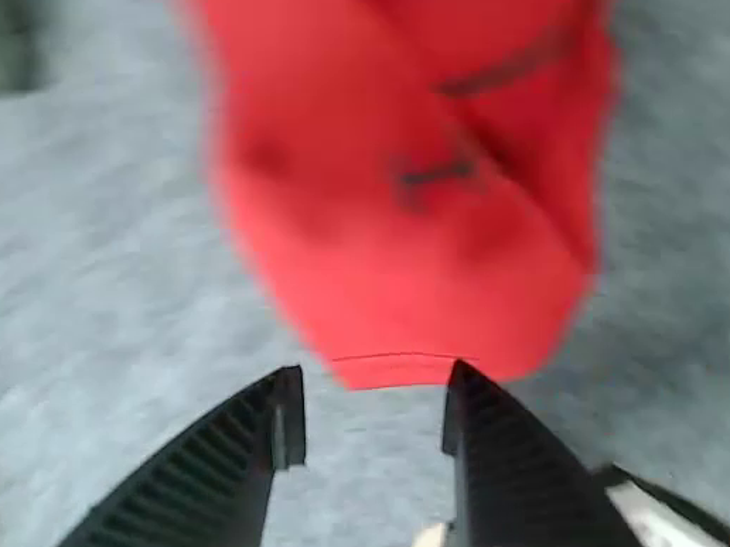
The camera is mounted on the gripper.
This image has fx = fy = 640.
Give me the depth of the point at 188,481. Maybe 0.095 meters.
Give me the depth of the red shirt located at 415,174. Maybe 0.191 meters.
Give me the depth of the point at 311,506. Maybe 0.232 meters.
Give me the depth of the point at 341,296. Maybe 0.200 meters.
